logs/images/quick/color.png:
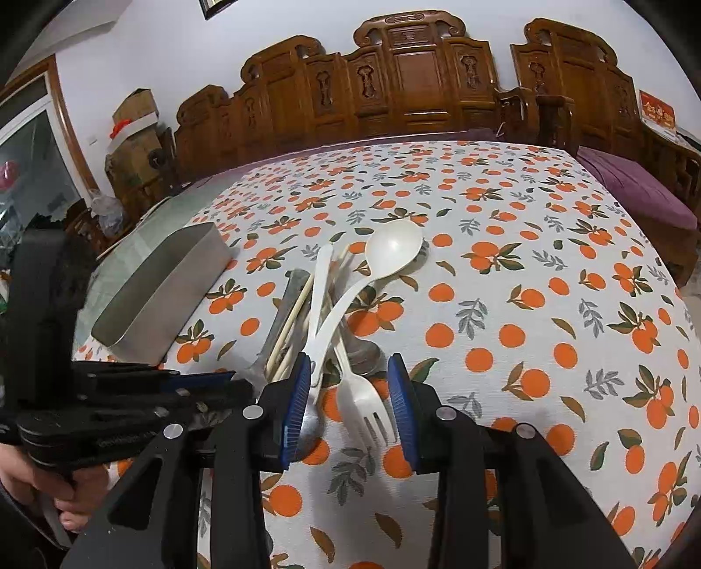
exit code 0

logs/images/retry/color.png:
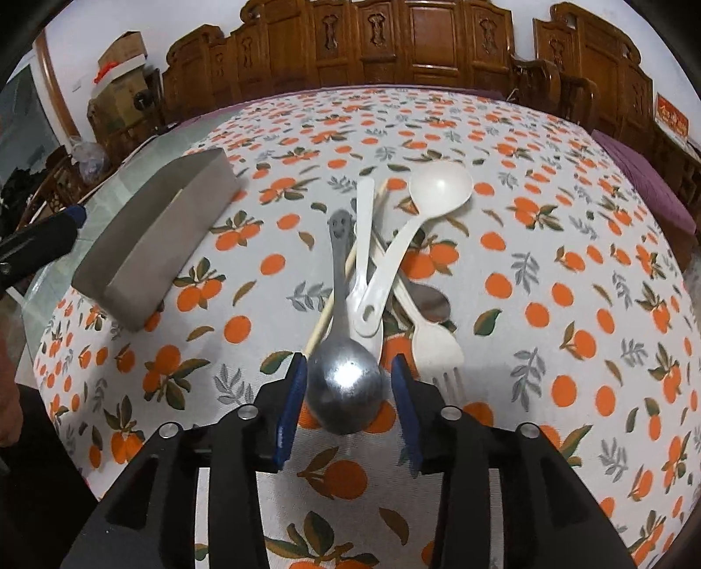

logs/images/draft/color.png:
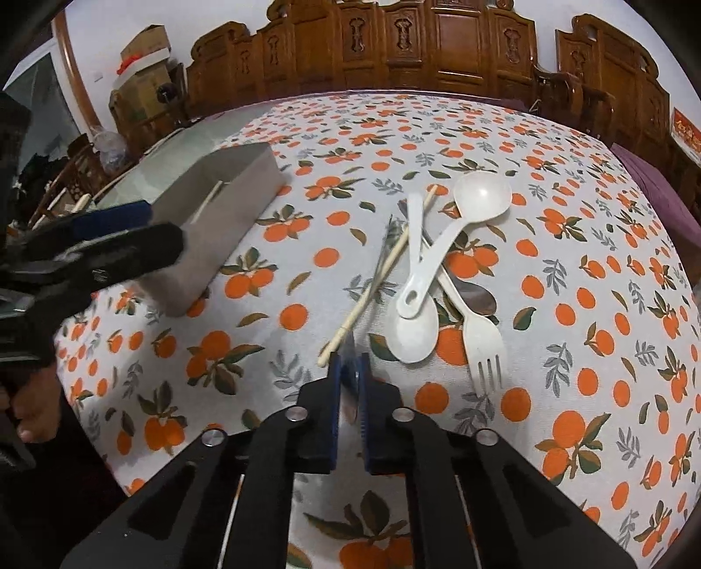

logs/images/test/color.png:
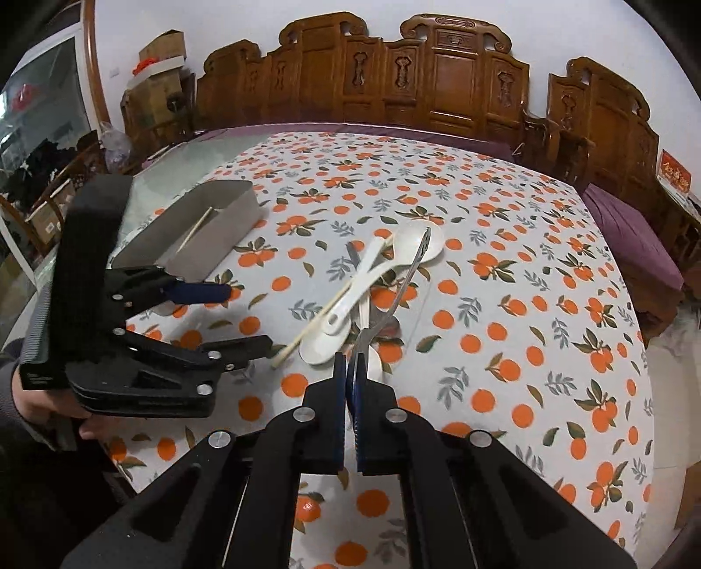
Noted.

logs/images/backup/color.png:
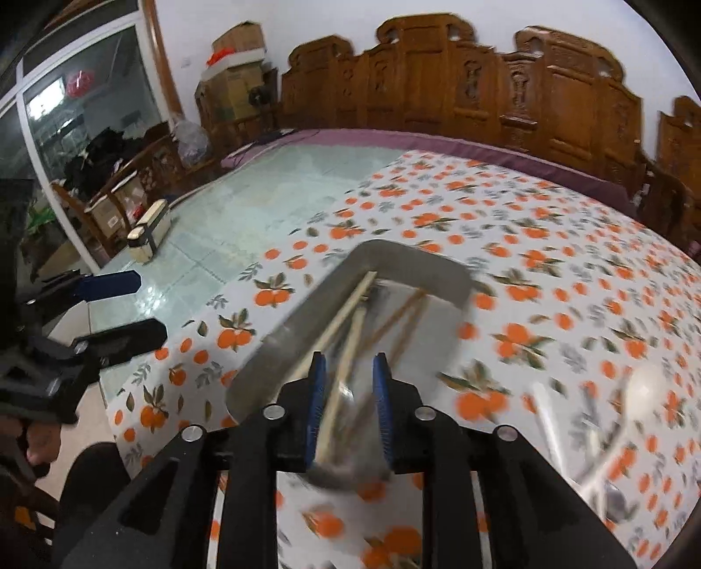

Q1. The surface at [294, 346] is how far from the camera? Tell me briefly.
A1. 23.1 centimeters, roughly.

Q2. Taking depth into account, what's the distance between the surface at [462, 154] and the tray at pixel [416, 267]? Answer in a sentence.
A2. It's about 85.2 centimeters.

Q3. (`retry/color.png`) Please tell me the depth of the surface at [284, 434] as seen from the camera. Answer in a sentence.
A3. It's about 7.4 centimeters away.

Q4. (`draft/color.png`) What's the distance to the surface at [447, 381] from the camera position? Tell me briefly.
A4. Around 14.5 centimeters.

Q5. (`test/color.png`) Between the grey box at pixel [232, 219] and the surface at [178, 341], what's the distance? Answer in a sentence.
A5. I get 16.2 centimeters.

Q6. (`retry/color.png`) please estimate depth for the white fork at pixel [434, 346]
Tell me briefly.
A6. Somewhere near 12.5 centimeters.

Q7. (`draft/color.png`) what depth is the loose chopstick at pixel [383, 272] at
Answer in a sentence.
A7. I'd say 19.7 centimeters.

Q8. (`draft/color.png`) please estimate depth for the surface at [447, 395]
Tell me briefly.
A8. 14.0 centimeters or so.

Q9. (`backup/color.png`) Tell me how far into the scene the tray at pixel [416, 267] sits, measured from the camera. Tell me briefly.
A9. 26.0 centimeters or so.

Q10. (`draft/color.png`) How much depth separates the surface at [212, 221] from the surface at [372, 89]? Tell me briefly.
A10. By about 74.7 centimeters.

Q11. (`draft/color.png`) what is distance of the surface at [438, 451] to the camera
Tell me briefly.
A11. About 6.1 centimeters from the camera.

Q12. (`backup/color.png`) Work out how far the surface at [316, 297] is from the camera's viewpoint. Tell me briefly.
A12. Roughly 23.4 centimeters from the viewpoint.

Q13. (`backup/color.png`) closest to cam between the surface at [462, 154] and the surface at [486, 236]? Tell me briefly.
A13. The surface at [486, 236], I think.

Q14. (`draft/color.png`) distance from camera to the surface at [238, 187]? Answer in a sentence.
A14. Its depth is about 22.5 centimeters.

